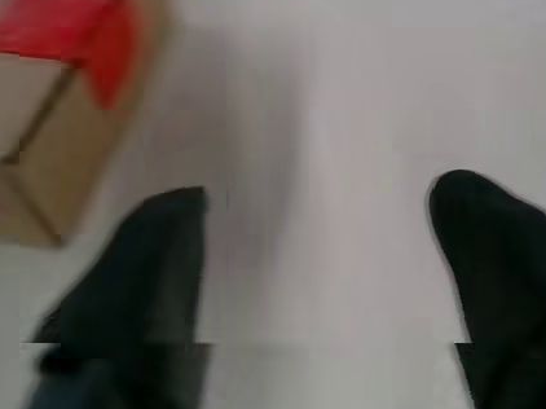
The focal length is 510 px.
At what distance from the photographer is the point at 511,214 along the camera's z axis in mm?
75

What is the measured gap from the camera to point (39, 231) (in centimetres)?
20.1

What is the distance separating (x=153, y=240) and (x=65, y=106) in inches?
5.14

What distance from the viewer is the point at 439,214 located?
0.327ft

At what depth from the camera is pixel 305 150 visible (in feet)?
0.786

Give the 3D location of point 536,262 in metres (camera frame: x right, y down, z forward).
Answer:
(0.035, 0.008, 0.067)

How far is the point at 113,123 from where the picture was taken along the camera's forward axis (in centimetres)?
22.4

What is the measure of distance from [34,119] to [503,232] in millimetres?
157

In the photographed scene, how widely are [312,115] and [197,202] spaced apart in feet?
0.556

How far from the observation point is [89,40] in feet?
0.633

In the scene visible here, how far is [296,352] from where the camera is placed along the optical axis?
0.173 meters

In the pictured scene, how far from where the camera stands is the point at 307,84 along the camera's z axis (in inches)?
10.35

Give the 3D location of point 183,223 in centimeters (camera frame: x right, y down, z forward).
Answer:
(-1.4, 0.3, 8.1)

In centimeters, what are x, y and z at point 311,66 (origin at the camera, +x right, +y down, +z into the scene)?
(2.0, -7.5, 27.0)

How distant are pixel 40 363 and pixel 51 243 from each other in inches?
6.00

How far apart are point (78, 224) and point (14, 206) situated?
0.030 meters

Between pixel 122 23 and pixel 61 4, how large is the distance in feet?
0.078

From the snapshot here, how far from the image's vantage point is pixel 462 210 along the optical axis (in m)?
0.088
